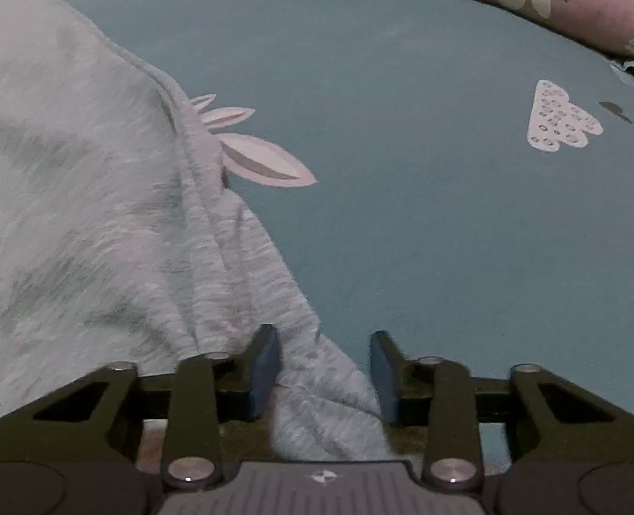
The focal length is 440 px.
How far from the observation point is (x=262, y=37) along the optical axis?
33.8 centimetres

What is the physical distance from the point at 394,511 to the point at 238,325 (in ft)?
0.33

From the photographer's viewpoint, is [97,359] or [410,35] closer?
[97,359]

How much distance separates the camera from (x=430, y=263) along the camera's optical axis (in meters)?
0.20

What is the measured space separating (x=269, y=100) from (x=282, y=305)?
16.9 centimetres

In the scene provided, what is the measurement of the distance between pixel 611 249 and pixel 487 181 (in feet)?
0.28

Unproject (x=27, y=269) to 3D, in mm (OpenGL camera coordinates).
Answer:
(-127, -7, -164)

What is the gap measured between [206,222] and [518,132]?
0.23m

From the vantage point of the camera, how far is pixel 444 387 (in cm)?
8.5

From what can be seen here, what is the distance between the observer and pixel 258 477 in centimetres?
5.6

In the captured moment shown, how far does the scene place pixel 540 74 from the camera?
1.209 ft

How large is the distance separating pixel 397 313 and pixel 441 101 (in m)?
0.19

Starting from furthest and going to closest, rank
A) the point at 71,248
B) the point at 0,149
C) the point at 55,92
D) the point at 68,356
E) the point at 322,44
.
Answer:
the point at 322,44 → the point at 55,92 → the point at 0,149 → the point at 71,248 → the point at 68,356

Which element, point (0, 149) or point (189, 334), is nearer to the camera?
point (189, 334)

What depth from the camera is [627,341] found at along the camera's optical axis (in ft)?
0.58

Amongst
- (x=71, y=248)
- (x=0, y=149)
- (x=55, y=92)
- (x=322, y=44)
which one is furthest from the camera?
(x=322, y=44)

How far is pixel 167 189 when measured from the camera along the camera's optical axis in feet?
0.66

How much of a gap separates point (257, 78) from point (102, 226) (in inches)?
6.48

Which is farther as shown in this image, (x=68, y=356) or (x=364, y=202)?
(x=364, y=202)

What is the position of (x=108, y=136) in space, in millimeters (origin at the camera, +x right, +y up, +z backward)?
(-119, 68, -225)

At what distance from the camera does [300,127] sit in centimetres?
25.4

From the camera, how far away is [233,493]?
0.05 meters

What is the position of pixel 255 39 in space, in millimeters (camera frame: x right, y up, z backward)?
(-52, 181, -334)
